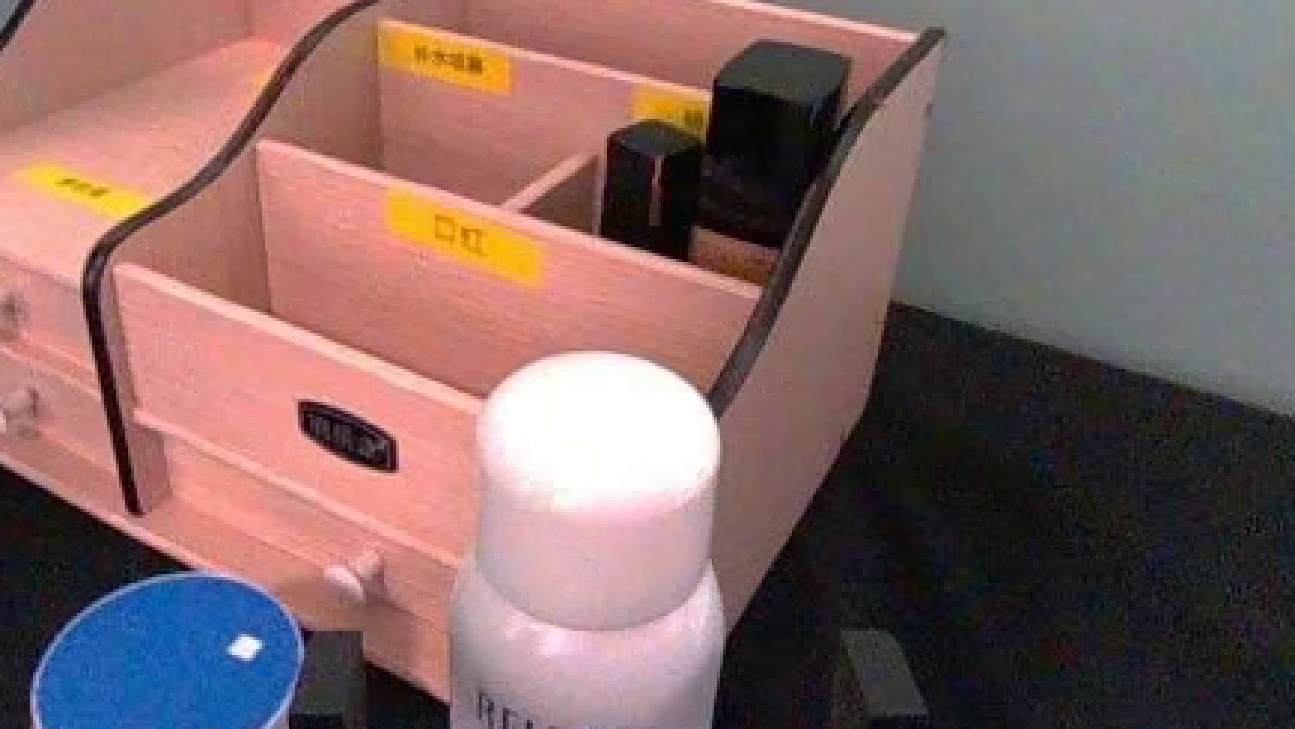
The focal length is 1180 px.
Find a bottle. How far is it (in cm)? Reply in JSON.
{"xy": [584, 611], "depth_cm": 16.4}
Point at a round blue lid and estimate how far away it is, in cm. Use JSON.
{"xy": [174, 668], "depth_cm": 23.9}
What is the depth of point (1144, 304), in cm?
44.3
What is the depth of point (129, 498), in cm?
34.4
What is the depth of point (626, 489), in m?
0.157
